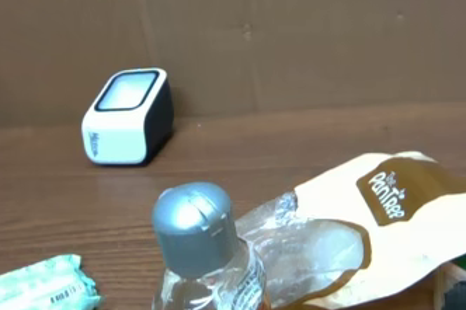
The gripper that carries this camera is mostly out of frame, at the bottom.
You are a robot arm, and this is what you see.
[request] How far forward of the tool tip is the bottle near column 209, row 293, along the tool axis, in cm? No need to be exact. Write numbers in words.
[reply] six centimetres
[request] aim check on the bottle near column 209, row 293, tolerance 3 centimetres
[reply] no
